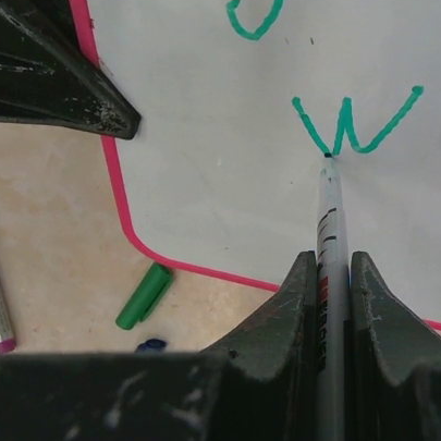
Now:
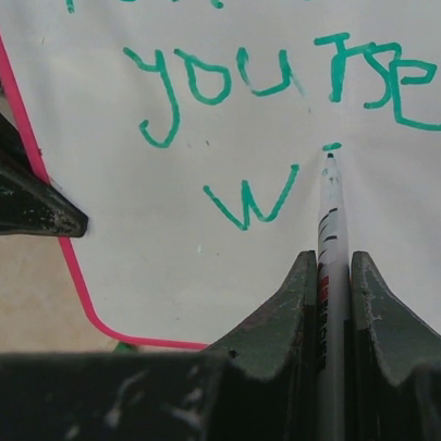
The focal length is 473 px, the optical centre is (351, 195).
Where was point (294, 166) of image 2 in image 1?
[417, 88]
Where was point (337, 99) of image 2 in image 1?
out of view
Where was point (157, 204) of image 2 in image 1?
[230, 112]
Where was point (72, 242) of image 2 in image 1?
[117, 143]
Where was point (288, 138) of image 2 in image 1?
[419, 50]
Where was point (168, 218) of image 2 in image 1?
[240, 131]
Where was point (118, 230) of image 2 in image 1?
[175, 137]
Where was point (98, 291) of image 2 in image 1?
[140, 204]
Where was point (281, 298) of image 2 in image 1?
on the gripper
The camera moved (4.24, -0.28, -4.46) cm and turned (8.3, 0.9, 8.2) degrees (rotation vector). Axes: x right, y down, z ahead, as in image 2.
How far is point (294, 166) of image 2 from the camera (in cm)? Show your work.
In image 1: (417, 88)
Lens distortion: small
Without the rotation = (417, 88) rotated by (-8.3, -0.9, -8.2) degrees = (397, 151)
Disparity in x = 397 - 294 = 103 px
Pixels from centre = 397 - 351 = 46 px
Depth = (focal length * move right - pixels from centre * move ahead) / disparity = (473 * 4.24 - 46 * (-4.46)) / 103 = (2005.52 - (-205.16)) / 103 = 2210.68 / 103 = 21.5 cm
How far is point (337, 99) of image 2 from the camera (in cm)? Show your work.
In image 1: out of view, so can't triangulate
Depth by eye ~ 19.5 cm
